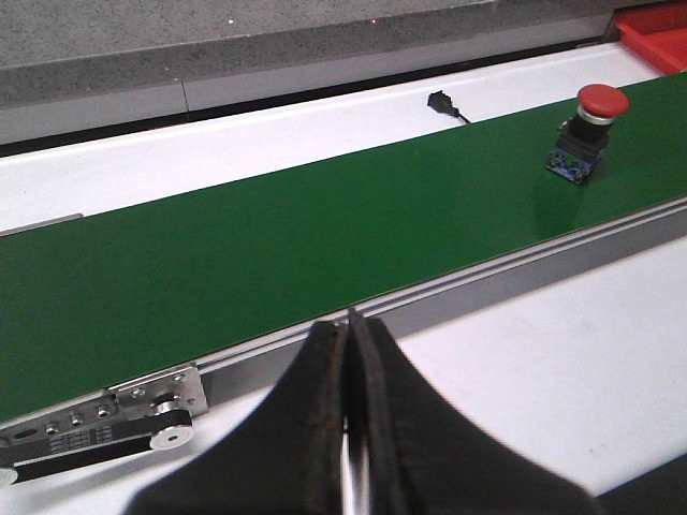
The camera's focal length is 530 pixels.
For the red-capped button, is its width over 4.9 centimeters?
no
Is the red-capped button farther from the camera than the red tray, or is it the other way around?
red tray
